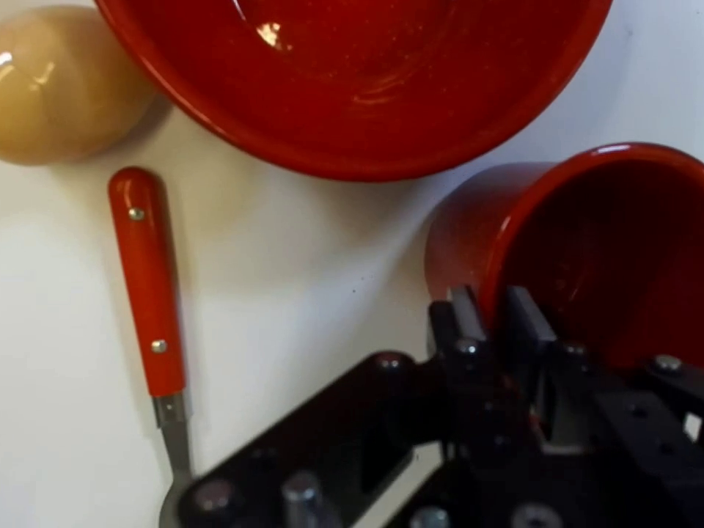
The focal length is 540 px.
Comparing the spot at (525, 422) with the spot at (170, 450), the nearer to the camera is the spot at (525, 422).
The picture puts the spot at (640, 191) at a depth of eighteen centimetres.
distance from the spot at (73, 328) to the spot at (170, 450) is roughly six centimetres
